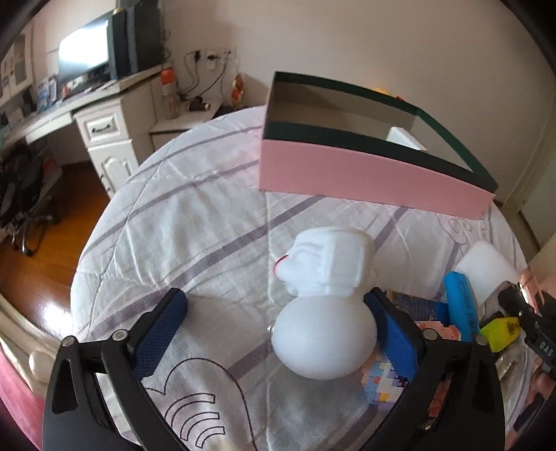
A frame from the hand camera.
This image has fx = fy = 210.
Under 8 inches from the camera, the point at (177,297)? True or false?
True.
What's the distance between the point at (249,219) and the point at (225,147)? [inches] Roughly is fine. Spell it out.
Four inches.
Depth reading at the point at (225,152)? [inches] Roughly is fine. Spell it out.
Eight inches.
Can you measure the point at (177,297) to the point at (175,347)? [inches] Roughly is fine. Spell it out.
One inch.
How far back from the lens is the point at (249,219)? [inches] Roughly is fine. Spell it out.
Six inches.
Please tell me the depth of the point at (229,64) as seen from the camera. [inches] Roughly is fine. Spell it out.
Thirty-five inches.
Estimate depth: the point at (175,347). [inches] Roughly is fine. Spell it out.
Three inches.
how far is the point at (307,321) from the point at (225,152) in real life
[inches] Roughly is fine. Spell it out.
Seven inches.
